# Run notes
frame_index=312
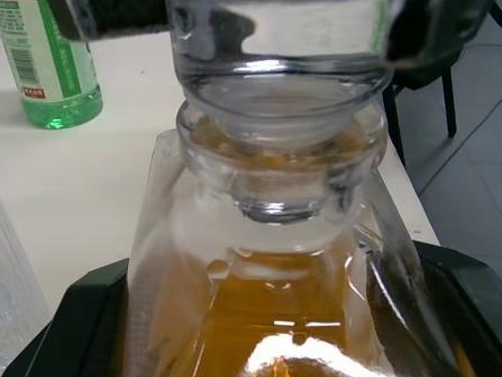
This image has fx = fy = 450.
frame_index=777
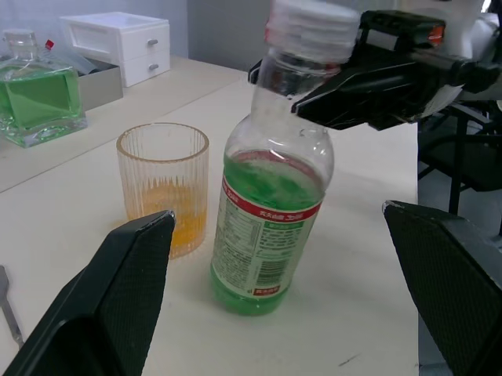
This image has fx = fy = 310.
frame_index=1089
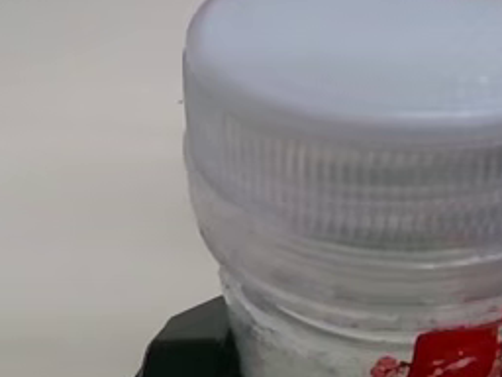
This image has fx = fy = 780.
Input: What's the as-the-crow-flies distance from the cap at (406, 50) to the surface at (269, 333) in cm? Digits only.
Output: 2.7
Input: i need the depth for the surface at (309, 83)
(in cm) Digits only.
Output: 5.9
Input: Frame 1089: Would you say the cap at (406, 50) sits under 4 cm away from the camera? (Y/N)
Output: N
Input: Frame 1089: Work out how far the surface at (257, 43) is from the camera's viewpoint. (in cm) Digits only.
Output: 6.5
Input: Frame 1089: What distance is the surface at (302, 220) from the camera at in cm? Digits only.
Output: 6.0
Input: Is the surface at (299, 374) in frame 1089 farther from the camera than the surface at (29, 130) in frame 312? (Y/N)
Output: N
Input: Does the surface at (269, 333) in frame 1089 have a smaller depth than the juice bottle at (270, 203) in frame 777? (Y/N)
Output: Y
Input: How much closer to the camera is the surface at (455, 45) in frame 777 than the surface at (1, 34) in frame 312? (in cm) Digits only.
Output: 14.9
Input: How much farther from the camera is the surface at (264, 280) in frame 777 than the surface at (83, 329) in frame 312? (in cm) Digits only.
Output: 14.9
